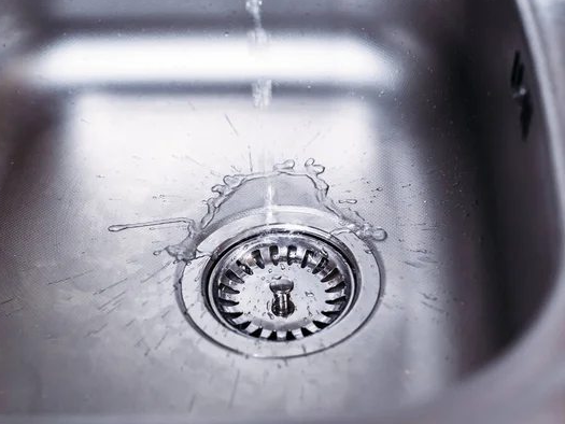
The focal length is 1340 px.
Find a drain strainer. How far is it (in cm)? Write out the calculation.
Location: (280, 284)
Opposite edges: (181, 293), (379, 278)
Size in the image = √((379 − 181)² + (293 − 278)²) = 199 px
True size ≈ 11.1 cm
Depth = focal length × true size / size in the image = 1340 × 11.1 / 199 = 74.7 cm
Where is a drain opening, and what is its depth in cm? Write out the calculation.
Location: (281, 286)
Opposite edges: (207, 291), (355, 282)
Size in the image = √((355 − 207)² + (291 − 282)²) = 148 px
True size ≈ 8.4 cm
Depth = focal length × true size / size in the image = 1340 × 8.4 / 148 = 76.1 cm
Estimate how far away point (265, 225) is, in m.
0.776
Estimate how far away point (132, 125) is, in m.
0.826
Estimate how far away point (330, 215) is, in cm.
77.6
